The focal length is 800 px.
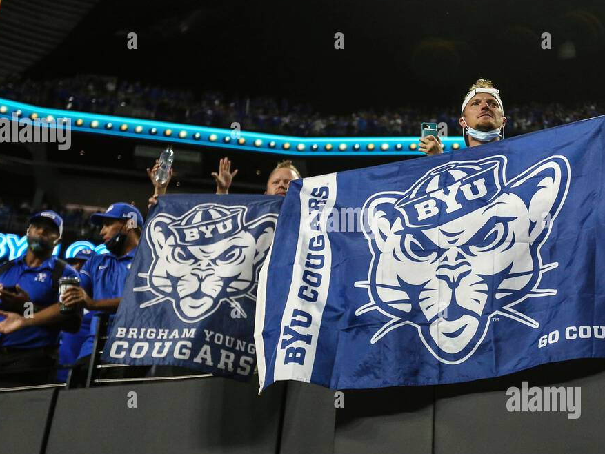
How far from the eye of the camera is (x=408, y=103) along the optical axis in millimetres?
23495

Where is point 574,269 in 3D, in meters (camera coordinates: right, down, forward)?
(1.10, 0.17, 3.19)

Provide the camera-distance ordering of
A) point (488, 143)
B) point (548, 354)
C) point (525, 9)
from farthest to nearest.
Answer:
point (525, 9) → point (488, 143) → point (548, 354)

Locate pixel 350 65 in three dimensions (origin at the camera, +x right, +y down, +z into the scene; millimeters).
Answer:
(1378, -4638, 23204)

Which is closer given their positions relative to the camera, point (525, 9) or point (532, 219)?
point (532, 219)

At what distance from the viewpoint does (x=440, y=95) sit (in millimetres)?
22788

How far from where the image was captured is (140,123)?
21117 millimetres

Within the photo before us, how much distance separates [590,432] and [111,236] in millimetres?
3851

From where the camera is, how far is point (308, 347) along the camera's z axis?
12.1 ft

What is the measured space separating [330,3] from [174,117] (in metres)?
5.07

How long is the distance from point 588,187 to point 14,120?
19.1 meters

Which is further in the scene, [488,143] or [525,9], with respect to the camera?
[525,9]

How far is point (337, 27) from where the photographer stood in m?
22.1

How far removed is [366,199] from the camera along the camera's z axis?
400 centimetres

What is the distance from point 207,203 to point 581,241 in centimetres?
223

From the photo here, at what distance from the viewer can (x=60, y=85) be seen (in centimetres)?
2212

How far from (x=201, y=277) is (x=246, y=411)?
2.60 feet

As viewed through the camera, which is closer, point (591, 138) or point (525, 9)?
point (591, 138)

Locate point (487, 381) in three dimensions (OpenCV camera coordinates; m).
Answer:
(0.77, 0.64, 3.27)

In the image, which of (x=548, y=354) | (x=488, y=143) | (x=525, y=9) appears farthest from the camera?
(x=525, y=9)

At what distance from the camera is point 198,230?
4.59 metres

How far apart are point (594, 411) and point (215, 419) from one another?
1.92 m

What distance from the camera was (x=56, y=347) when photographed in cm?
541
